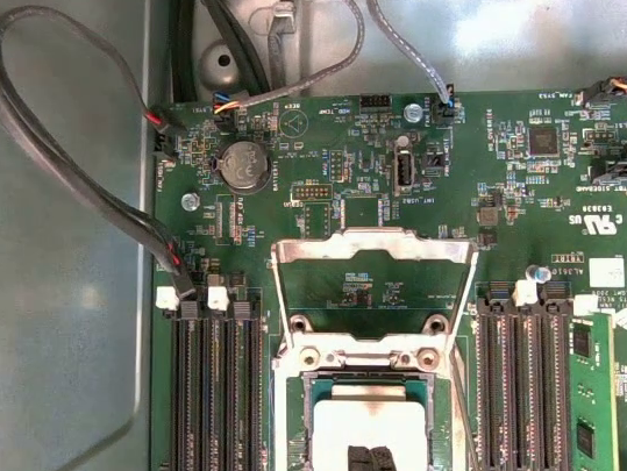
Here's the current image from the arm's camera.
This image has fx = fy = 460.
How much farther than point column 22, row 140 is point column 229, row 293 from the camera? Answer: It's 0.080 metres farther away.
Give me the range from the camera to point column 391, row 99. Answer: 0.187 metres, roughly.
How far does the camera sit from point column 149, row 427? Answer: 0.189 metres from the camera.
